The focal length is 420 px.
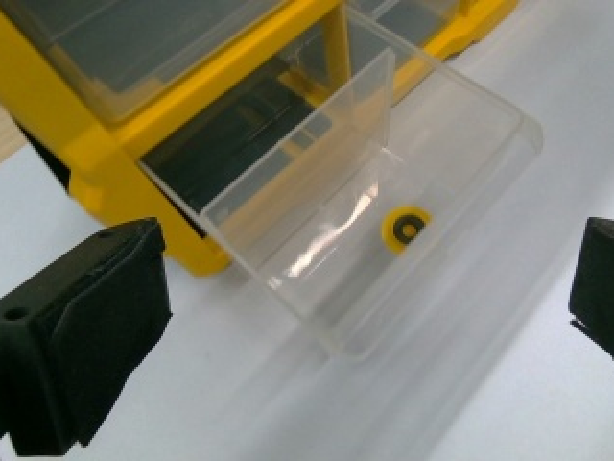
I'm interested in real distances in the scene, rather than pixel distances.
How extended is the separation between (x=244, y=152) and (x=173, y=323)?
11.5cm

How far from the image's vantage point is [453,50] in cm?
29.6

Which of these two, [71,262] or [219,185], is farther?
[219,185]

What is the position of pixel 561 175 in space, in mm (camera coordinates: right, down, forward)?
(163, -35, 253)

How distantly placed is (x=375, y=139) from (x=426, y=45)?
0.314ft

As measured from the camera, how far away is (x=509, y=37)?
31.2cm

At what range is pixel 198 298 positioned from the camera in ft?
0.836

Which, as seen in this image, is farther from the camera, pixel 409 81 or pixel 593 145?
pixel 593 145

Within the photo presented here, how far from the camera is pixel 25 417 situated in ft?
0.211

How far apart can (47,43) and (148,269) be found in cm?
8.5

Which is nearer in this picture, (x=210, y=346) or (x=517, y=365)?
(x=517, y=365)

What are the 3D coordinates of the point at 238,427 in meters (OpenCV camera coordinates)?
(-0.035, 0.102, 0.217)

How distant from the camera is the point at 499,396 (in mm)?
204

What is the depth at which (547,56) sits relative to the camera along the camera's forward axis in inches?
11.74

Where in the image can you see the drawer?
[384,221]

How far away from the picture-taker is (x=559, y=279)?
225mm

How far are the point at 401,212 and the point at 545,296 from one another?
0.307ft

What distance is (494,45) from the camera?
0.310m
